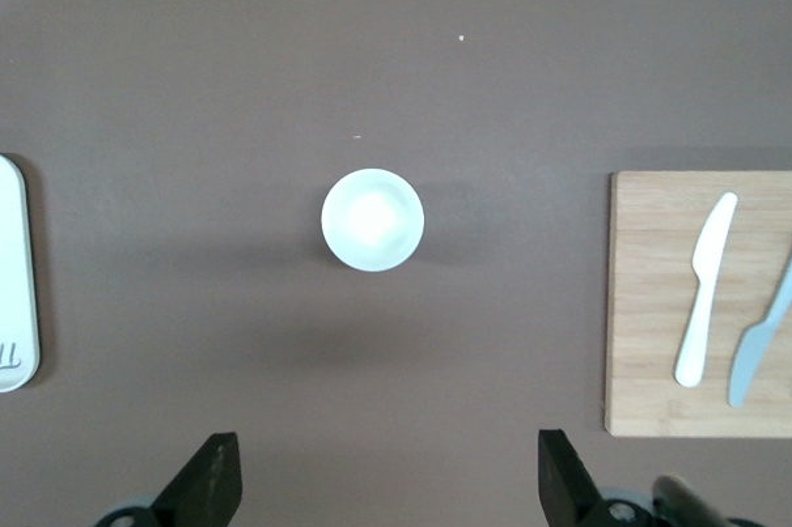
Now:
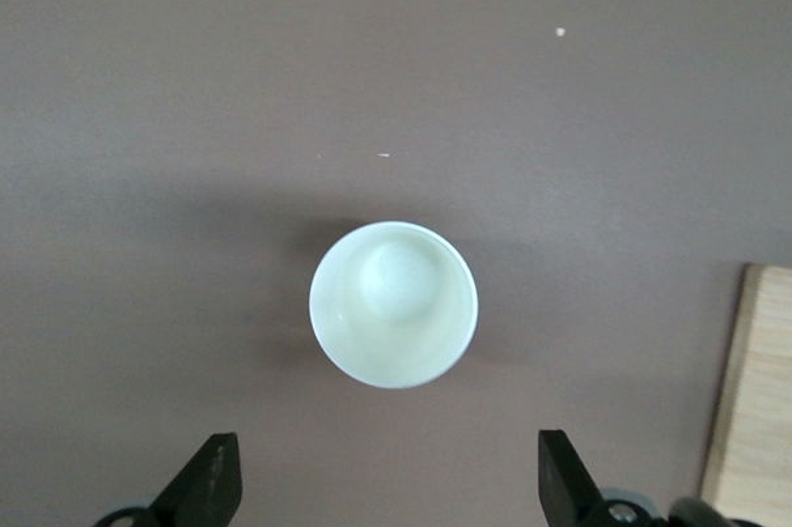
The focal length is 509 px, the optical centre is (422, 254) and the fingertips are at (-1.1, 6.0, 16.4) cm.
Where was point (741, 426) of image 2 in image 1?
[622, 281]
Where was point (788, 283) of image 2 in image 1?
[636, 180]
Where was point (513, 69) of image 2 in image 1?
[434, 67]
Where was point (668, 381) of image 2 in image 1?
[570, 260]
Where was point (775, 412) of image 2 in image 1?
[642, 268]
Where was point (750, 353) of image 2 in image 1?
[619, 231]
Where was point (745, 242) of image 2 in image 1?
[608, 159]
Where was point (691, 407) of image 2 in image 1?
[590, 275]
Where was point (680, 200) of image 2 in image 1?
[559, 137]
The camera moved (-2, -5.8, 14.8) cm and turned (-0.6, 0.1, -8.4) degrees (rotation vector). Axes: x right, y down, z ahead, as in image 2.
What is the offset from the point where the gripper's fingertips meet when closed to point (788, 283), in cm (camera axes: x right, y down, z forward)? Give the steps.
Match in image 1: (636, 180)
Lens distortion: small
Without the rotation = (636, 180) rotated by (0.6, -0.1, 8.4) degrees = (644, 207)
Disparity in x = 644 − 788 = -144 px
Pixels from centre = 644 − 422 = 222 px
Depth = (focal length × move right − pixels from centre × move ahead) / disparity = (509 × (-2) − 222 × 14.8) / (-144) = (-1018 − 3285.6) / (-144) = -4303.6 / (-144) = 29.9 cm
Right of the camera ≈ 21.9 cm
Down from the camera ≈ 1.7 cm
From the fingertips = (right, down, depth) − fingertips = (21.9, 1.7, 29.9) − (-1.1, 6.0, 16.4) = (23.0, -4.3, 13.5) cm
Between the fingers? no
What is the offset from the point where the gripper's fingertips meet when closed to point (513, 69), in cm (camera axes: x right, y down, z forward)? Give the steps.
Match in image 1: (434, 67)
Lens distortion: small
Without the rotation = (434, 67) rotated by (0.6, -0.1, 8.4) degrees = (461, 65)
Disparity in x = 461 − 513 = -52 px
Pixels from centre = 461 − 422 = 39 px
Depth = (focal length × move right − pixels from centre × move ahead) / disparity = (509 × (-2) − 39 × 14.8) / (-52) = (-1018 − 577.2) / (-52) = -1595.2 / (-52) = 30.7 cm
Right of the camera = (x − centre x) × depth / focal length = (513 − 422) × 30.7 / 509 = 5.5 cm
Down from the camera = (y − centre y) × depth / focal length = (69 − 254) × 30.7 / 509 = -11.2 cm
From the fingertips = (right, down, depth) − fingertips = (5.5, -11.2, 30.7) − (-1.1, 6.0, 16.4) = (6.6, -17.2, 14.3) cm
Between the fingers? no
